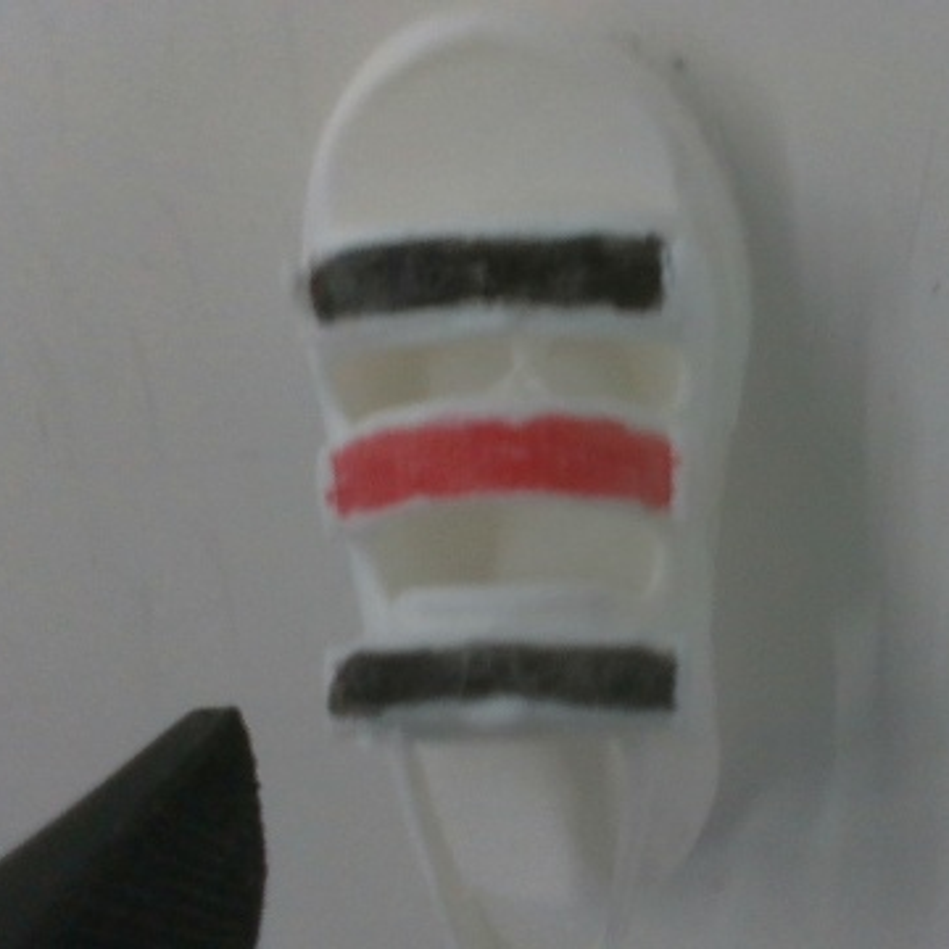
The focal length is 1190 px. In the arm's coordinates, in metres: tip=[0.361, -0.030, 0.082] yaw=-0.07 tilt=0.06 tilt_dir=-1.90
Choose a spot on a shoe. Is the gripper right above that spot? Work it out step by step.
Shoe: at (507, 502)
Going straight down, the gripper lands at: (634, 680)
Gap right in the picture ~ -0.014 m
Gap up in the picture ~ 0.019 m
Picture right, in the arm's axes = (cos(yaw), sin(yaw)) = (cos(-0.07), sin(-0.07)) = (0.998, -0.070)
Picture up, in the arm's axes = (-sin(yaw), cos(yaw)) = (0.070, 0.998)
Move = gap right * picture right + gap up * picture up = -0.014 * (0.998, -0.070) + 0.019 * (0.070, 0.998) = (-0.013, 0.020) m
Goal = tip + move = (0.361, -0.030) + (-0.013, 0.020) = (0.348, -0.010) m
Length of the move = sqrt((-0.013)**2 + 0.020**2) = 0.024 m
Lined up (within 0.02 m)? 0.024 >= 0.02, so no
